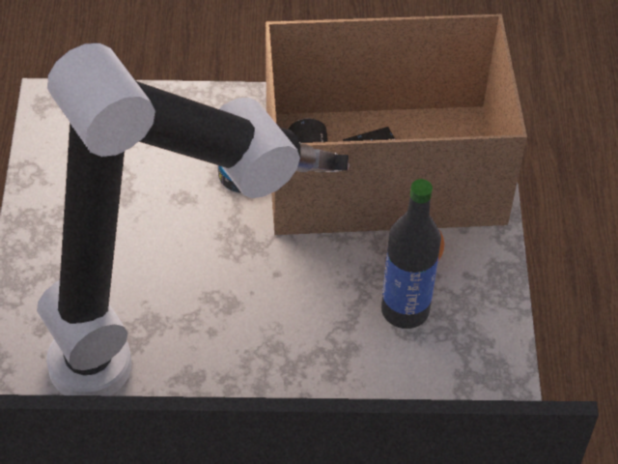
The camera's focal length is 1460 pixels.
Width-wise, the bottle seen at 411,262 comes in at 0.07 m.
